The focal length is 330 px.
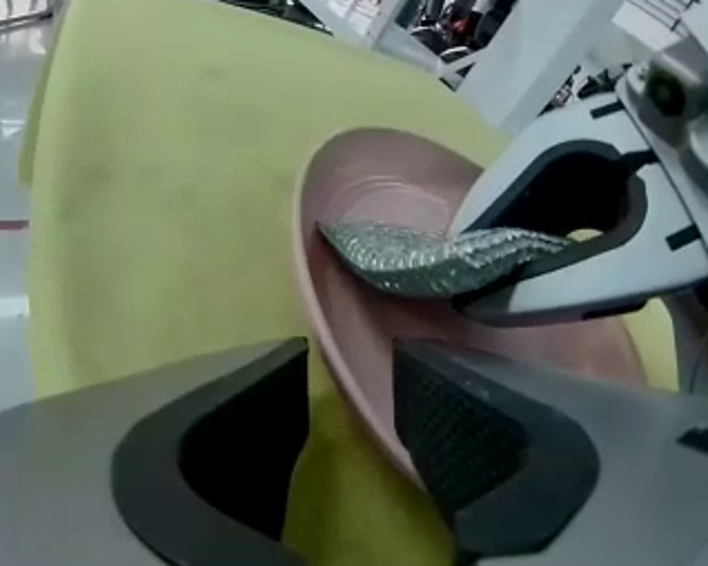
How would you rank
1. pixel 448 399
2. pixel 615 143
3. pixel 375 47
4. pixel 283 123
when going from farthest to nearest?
pixel 375 47 > pixel 283 123 > pixel 615 143 > pixel 448 399

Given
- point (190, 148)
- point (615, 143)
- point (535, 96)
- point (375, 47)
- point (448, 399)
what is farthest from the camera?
point (535, 96)

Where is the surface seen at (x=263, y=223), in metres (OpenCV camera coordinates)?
(-0.045, -0.028, 0.164)

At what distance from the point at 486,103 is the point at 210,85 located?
42.41 inches

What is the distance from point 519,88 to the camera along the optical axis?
0.891 metres

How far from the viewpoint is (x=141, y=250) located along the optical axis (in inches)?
4.68

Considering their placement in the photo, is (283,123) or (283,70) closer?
(283,123)

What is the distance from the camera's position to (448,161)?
0.779 feet

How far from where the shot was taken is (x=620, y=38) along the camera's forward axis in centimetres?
419.3

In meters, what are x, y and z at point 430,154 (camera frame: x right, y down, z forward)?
(0.058, -0.092, 0.230)

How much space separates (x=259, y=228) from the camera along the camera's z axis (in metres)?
0.161

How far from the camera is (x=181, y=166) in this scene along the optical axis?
0.150 metres

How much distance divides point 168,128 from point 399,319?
0.161 m

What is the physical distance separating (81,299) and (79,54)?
0.171m

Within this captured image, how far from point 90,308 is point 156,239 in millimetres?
40

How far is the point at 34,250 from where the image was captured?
0.094m

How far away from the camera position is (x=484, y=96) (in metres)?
0.986

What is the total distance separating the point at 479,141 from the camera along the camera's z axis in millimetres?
449

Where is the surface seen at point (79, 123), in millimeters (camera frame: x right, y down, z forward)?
(-136, -69, 122)

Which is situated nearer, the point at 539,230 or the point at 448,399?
the point at 448,399

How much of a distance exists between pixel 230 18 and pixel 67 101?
24.7 centimetres

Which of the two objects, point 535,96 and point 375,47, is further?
point 535,96

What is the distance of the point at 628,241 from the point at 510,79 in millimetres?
1098
